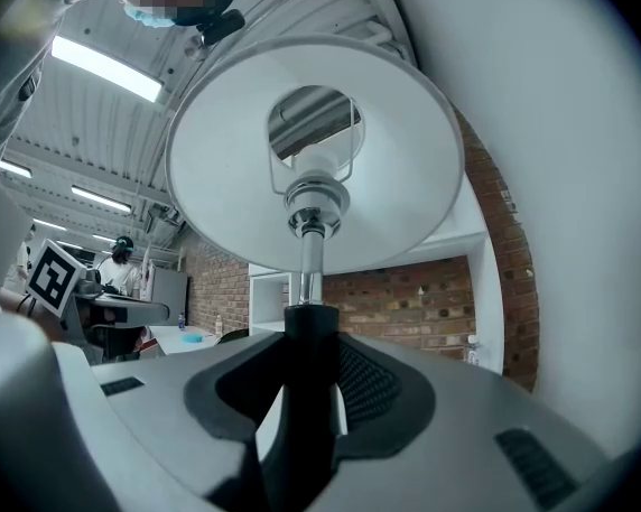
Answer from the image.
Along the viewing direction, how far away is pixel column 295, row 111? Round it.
Roughly 108 centimeters
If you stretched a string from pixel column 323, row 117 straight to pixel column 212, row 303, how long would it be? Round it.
Roughly 215 centimeters
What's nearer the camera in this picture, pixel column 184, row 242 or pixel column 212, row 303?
Pixel column 212, row 303
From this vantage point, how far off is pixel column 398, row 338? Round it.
Roughly 70 centimeters
